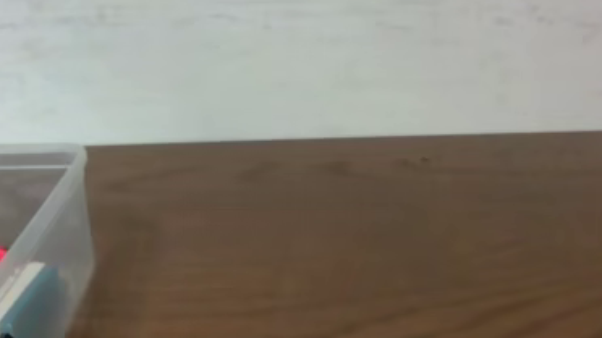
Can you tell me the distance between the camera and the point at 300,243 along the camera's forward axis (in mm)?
433

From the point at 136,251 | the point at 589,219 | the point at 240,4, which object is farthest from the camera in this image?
the point at 240,4

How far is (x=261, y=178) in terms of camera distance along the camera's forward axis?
0.535 m

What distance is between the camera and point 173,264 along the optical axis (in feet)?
1.324

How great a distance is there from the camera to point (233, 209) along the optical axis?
1.576 ft

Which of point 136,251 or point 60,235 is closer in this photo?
point 60,235

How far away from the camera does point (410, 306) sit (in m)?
0.365

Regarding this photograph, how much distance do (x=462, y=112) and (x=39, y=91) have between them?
0.476 metres

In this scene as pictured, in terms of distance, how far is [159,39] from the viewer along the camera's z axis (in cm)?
55.3

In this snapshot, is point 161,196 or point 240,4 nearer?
point 161,196

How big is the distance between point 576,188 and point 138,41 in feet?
1.521

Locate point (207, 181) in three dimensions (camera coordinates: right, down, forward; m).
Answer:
(-0.095, 0.014, 0.530)

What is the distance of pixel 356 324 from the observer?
34.8 cm

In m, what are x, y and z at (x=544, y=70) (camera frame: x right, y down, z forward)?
(0.269, -0.108, 0.611)

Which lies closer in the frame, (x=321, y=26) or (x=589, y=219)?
(x=589, y=219)

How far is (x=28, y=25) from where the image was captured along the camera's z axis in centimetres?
53.3

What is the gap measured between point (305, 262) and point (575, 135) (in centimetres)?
41.4

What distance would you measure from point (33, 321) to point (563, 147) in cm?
56.6

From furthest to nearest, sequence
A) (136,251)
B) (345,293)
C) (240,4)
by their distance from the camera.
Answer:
(240,4), (136,251), (345,293)

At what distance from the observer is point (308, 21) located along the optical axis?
0.561 meters

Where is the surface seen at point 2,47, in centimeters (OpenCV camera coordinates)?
(-31.3, -12.7, 54.1)

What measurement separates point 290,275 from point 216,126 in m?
0.264

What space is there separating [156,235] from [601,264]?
35.7cm
